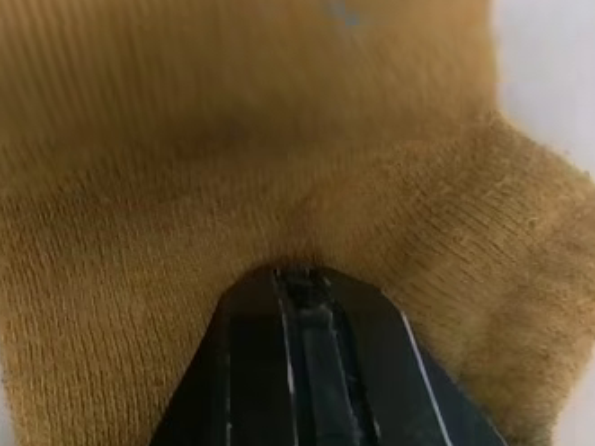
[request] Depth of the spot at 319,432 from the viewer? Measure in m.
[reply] 0.064 meters.
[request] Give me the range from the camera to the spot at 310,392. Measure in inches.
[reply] 2.6 inches.
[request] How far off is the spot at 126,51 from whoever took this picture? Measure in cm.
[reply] 8.0 centimeters.
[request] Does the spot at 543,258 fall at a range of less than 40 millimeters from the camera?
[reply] No.
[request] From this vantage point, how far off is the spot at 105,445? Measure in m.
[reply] 0.083 meters.
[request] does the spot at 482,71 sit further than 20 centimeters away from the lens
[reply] No.
